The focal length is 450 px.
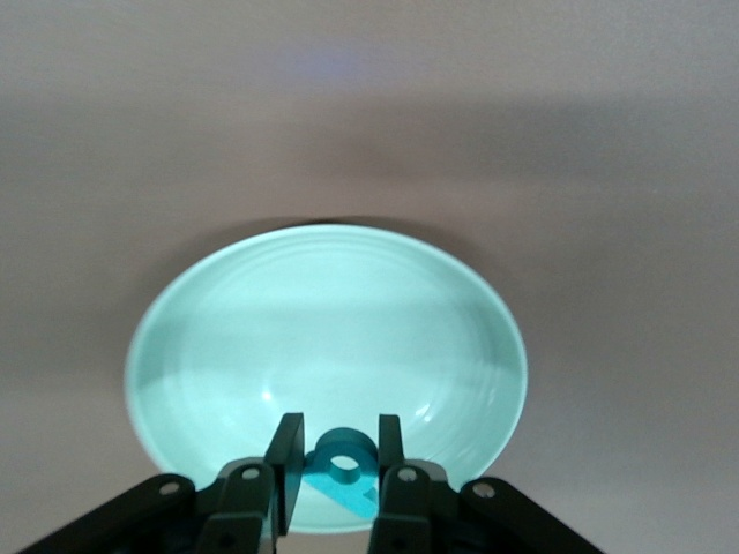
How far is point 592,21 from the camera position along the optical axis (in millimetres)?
178

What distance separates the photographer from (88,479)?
0.273 m

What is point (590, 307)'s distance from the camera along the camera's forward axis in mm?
239

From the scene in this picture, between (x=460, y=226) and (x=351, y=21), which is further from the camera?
(x=460, y=226)

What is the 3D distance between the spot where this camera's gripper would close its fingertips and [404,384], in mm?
89

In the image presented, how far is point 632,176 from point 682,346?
11.5cm

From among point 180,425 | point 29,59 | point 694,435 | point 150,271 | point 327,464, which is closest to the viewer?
point 327,464

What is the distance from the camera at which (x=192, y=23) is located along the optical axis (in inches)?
6.68

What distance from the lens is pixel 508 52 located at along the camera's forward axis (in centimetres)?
18.1

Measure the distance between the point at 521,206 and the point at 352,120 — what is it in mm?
88

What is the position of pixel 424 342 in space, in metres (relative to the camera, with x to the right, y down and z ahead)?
(0.027, 0.033, 0.236)

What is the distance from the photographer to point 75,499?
28.0 cm

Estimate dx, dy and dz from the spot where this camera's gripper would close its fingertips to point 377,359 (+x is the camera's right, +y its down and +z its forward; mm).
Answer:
(13, -17, 76)

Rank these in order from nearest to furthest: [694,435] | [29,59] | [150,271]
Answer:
[29,59] → [150,271] → [694,435]

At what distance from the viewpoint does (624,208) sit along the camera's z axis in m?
0.215

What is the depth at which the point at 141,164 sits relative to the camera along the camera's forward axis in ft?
0.629

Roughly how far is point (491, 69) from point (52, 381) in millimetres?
269

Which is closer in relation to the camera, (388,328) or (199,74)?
(199,74)

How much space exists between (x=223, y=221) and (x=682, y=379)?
0.276m

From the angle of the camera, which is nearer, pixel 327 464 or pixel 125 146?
pixel 327 464

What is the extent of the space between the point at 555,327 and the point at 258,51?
0.651 feet

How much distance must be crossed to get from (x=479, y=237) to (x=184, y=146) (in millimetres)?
140

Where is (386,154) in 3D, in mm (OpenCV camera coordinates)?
(6, -55, 196)

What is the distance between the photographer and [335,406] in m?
0.253

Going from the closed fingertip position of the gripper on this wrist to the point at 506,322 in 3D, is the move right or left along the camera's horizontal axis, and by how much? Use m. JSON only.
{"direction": "right", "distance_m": 0.074}

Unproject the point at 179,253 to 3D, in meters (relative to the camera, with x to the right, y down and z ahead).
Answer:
(-0.091, -0.012, 0.211)

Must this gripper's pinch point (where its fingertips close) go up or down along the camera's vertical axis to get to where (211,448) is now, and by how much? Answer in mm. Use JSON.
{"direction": "down", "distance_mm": 37}
